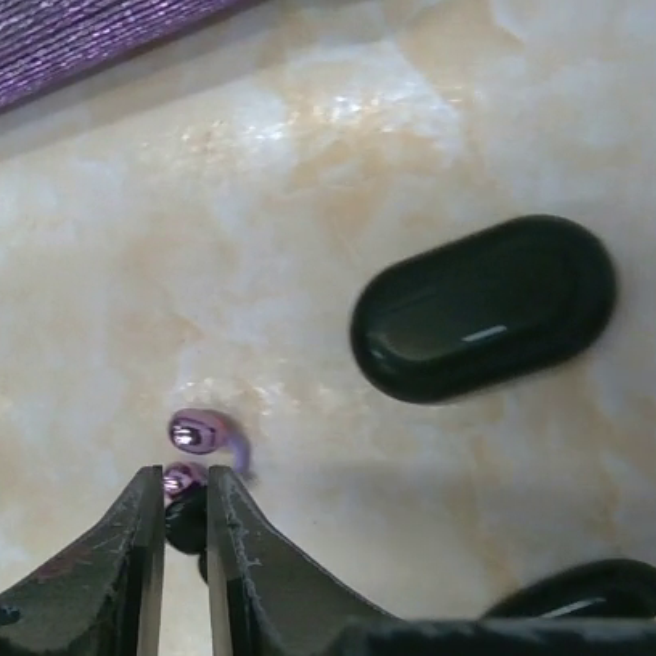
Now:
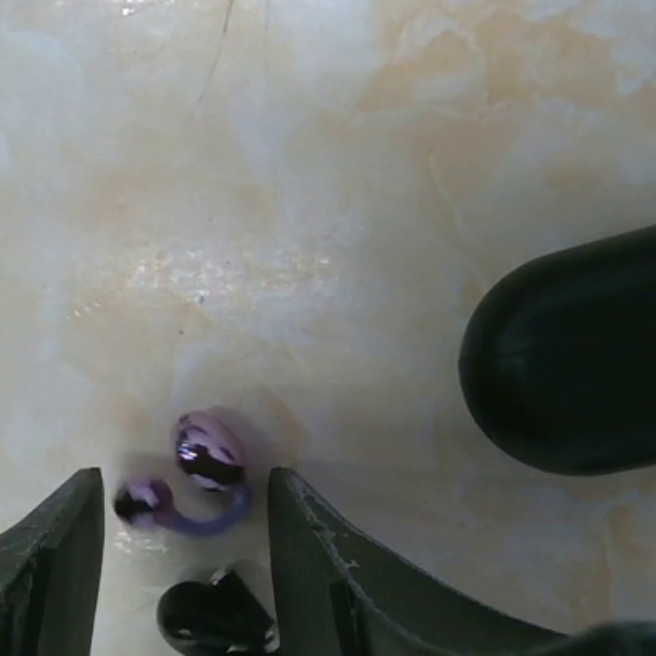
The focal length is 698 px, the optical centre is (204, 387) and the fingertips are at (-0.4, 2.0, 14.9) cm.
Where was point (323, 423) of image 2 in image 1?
[274, 393]
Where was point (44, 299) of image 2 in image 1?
[94, 327]
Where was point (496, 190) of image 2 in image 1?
[373, 232]
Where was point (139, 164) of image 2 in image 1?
[154, 235]
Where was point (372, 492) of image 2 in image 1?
[310, 438]
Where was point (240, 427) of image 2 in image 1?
[219, 403]
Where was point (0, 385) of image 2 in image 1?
[65, 386]
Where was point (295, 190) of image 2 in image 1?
[251, 243]
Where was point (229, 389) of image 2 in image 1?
[212, 377]
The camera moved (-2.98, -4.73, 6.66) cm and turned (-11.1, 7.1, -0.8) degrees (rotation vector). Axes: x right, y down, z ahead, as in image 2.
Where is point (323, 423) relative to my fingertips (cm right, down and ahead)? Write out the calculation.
In image 1: (274, 393)
Lens distortion: small
With the camera's turn undone = (274, 393) rotated by (11.1, -7.1, 0.8) degrees = (188, 257)
Disparity in y = 257 − 423 = -166 px
Pixels from centre = 257 − 387 = -130 px
Depth = (focal length × move down − pixels from centre × move ahead) / disparity = (698 × (-4.73) − (-130) × 6.66) / (-166) = (-3301.54 − (-865.8)) / (-166) = -2435.74 / (-166) = 14.7 cm
Right of the camera = (x − centre x) × depth / focal length = (323 − 204) × 14.7 / 698 = 2.5 cm
Down from the camera = (y − centre y) × depth / focal length = (423 − 387) × 14.7 / 698 = 0.8 cm
Offset = (right, down, depth) − fingertips = (2.5, 0.8, 14.7) − (-0.4, 2.0, 14.9) = (2.9, -1.2, -0.2) cm
Between the fingers? maybe
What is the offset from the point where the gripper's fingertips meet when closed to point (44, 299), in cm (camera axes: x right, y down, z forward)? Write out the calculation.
In image 1: (94, 327)
Lens distortion: small
With the camera's turn undone = (94, 327) rotated by (11.1, -7.1, 0.8) degrees = (-1, 180)
Disparity in y = 180 − 299 = -119 px
Pixels from centre = 180 − 387 = -207 px
Depth = (focal length × move down − pixels from centre × move ahead) / disparity = (698 × (-4.73) − (-207) × 6.66) / (-119) = (-3301.54 − (-1378.62)) / (-119) = -1922.92 / (-119) = 16.2 cm
Right of the camera = (x − centre x) × depth / focal length = (44 − 204) × 16.2 / 698 = -3.7 cm
Down from the camera = (y − centre y) × depth / focal length = (299 − 387) × 16.2 / 698 = -2.0 cm
Offset = (right, down, depth) − fingertips = (-3.7, -2.0, 16.2) − (-0.4, 2.0, 14.9) = (-3.3, -4.0, 1.3) cm
Between the fingers? no
